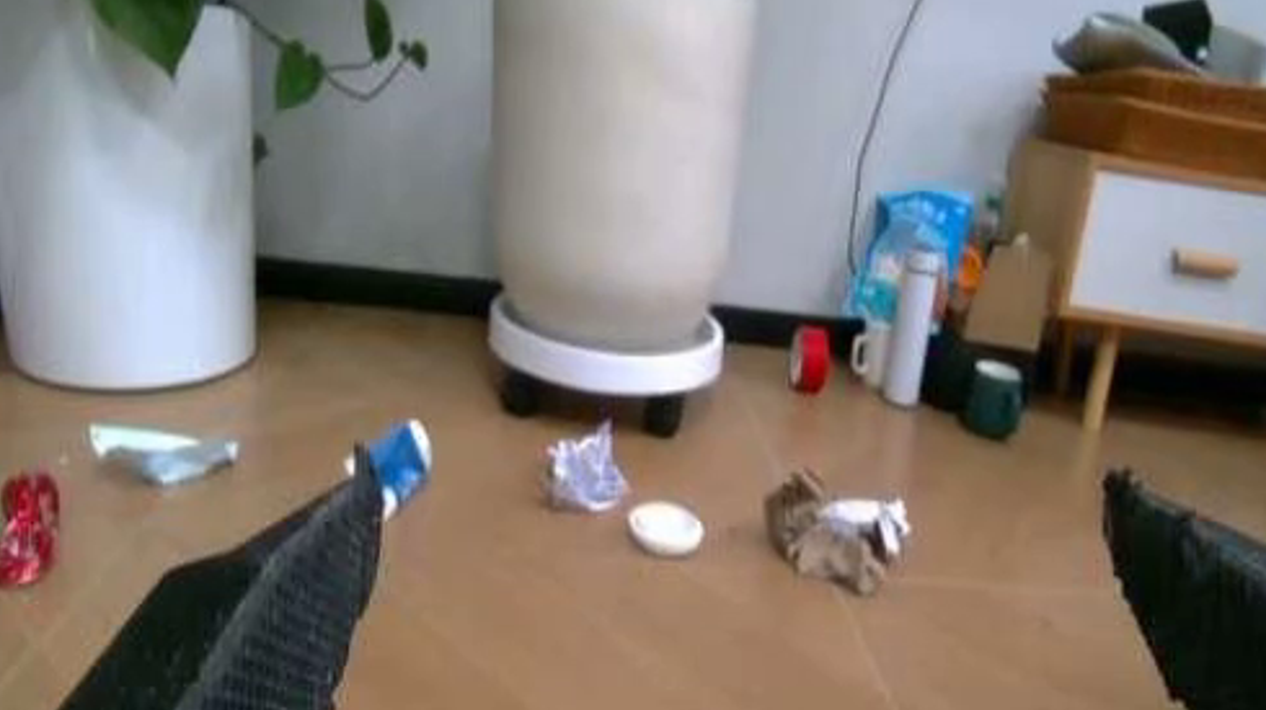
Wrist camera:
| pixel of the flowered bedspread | Not found |
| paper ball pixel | (587, 468) |
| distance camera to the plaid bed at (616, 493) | Not in view |
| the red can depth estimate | 83.1 cm |
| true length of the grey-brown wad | 17.8 cm |
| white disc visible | Yes |
